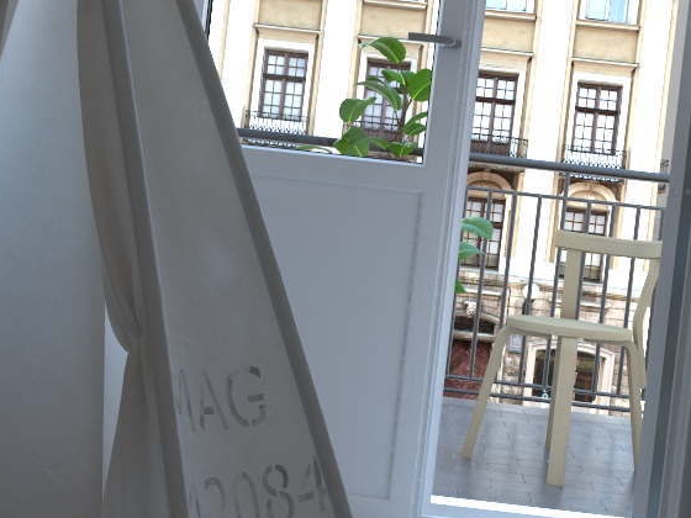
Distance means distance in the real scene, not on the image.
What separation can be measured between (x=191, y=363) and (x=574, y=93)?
2367 cm

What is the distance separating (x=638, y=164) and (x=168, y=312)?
2372cm

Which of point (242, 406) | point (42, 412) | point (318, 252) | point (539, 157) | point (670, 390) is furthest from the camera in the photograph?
point (539, 157)

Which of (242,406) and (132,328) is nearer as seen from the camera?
(132,328)

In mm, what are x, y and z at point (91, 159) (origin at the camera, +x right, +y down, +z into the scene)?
(-307, -121, 1344)

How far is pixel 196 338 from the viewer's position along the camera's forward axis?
4.71 ft

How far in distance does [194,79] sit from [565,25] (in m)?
23.7

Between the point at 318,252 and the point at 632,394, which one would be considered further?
the point at 632,394

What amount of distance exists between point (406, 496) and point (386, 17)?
101cm

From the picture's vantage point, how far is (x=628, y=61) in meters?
24.1

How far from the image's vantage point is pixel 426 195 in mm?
2291

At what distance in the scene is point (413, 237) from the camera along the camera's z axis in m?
2.30

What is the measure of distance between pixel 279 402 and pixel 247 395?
56 millimetres

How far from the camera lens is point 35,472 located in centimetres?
204

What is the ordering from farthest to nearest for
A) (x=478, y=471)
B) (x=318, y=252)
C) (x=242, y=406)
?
(x=478, y=471) > (x=318, y=252) > (x=242, y=406)

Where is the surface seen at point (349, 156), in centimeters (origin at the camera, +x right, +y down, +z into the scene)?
(1, -22, 232)

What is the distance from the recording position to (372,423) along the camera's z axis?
2.32m

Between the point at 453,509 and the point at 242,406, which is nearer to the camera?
the point at 242,406

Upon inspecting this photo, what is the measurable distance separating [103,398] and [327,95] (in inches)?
30.6

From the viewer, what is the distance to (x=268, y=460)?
1.49 m

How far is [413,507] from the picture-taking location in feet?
7.60

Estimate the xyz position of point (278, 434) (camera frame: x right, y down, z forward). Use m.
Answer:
(-0.09, 0.24, 1.51)

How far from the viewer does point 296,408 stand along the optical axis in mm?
1536
